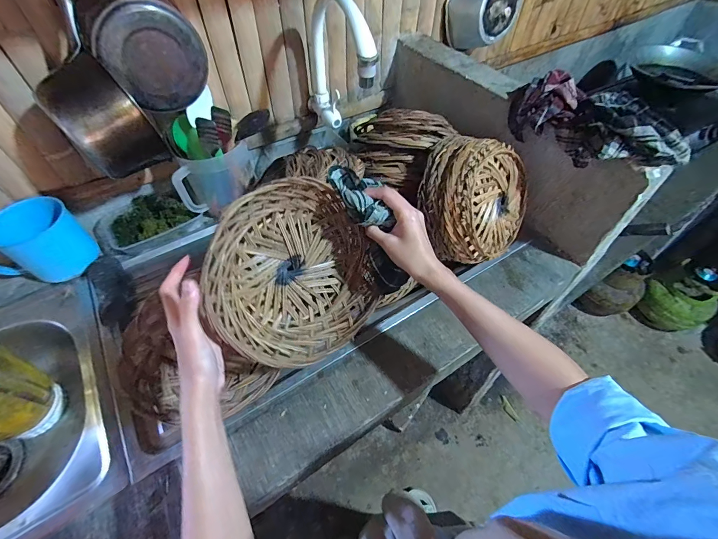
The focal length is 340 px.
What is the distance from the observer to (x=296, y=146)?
0.805m

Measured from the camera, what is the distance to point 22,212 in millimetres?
570

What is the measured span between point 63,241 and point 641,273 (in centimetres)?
190.2

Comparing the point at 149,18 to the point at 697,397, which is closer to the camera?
the point at 149,18

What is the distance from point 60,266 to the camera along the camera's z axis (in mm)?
602

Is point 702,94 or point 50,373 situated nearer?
point 50,373

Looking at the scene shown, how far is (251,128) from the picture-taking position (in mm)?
615

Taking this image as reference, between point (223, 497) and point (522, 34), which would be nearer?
point (223, 497)

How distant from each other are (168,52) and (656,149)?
69.2 cm

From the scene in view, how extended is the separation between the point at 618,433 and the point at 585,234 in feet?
1.397

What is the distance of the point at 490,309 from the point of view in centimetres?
38.6

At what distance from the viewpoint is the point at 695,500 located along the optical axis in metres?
0.198

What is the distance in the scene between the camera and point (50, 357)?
2.111ft

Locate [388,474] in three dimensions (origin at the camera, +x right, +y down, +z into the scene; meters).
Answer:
(0.103, 0.720, 1.193)

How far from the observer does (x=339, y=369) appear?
51.3 cm

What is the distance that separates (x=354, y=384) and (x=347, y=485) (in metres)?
0.896

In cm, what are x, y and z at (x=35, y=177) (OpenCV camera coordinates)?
(-54.9, -15.6, 57.5)

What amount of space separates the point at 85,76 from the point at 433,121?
527 mm

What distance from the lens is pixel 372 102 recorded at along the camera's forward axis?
0.838 metres

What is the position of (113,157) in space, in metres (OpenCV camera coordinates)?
(-0.340, -0.155, 0.470)

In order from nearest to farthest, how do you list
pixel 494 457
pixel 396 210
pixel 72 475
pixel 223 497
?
pixel 223 497 → pixel 396 210 → pixel 72 475 → pixel 494 457

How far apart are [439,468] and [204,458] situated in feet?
3.746

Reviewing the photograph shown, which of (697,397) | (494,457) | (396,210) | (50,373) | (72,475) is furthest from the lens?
(697,397)
